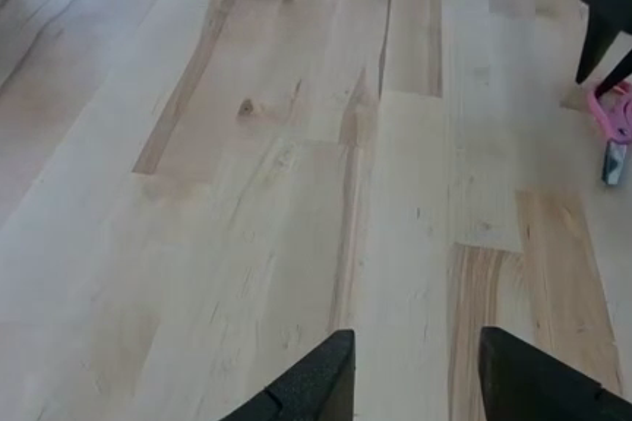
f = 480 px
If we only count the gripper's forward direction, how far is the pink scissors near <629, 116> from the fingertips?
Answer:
About 10.3 in.
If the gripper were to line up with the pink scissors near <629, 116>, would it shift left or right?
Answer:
Right.
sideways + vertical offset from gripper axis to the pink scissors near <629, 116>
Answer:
6.8 in right, 1.6 in up.
